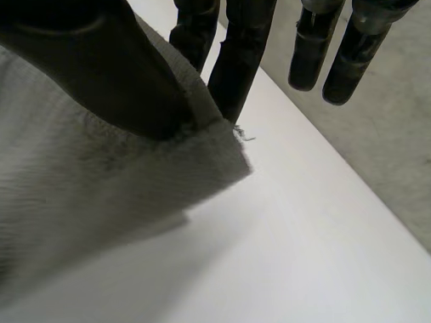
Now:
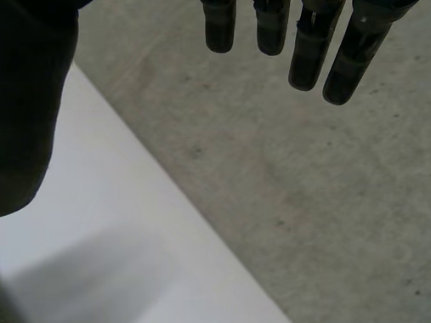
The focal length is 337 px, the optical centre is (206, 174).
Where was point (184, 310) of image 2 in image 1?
[326, 240]
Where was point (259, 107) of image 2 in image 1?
[409, 35]
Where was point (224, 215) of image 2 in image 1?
[363, 153]
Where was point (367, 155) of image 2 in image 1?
out of view
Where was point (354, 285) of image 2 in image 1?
out of view
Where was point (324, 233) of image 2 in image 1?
out of view
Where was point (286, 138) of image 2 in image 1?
out of view
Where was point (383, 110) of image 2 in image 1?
out of view
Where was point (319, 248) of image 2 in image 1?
out of view
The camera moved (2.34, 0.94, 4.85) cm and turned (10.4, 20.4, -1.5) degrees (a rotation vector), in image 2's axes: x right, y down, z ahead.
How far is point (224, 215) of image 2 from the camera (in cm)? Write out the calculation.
In image 1: (363, 153)
Lens distortion: small
Corrected for the turn = (363, 153) rotated by (-10.4, -20.4, 1.5) degrees = (233, 216)
Shift in x = 233 - 224 = 9 px, too small to triangulate
Estimated depth ≈ 63.6 cm
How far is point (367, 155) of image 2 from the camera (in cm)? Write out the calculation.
In image 1: out of view, so can't triangulate
Estimated depth ≈ 55.3 cm
